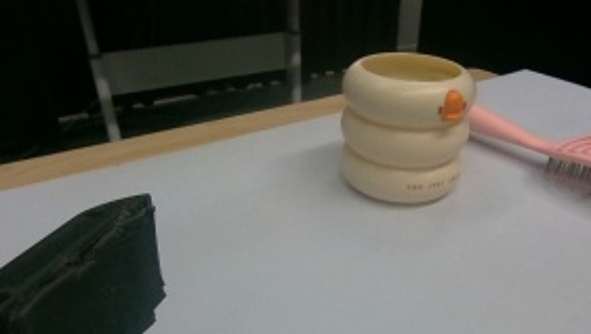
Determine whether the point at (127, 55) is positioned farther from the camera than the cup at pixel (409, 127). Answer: yes
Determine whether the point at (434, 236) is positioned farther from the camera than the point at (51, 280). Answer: yes
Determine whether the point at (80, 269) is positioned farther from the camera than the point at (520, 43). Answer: no
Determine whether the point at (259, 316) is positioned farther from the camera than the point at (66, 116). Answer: no
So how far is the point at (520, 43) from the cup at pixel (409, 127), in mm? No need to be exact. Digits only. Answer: 1002
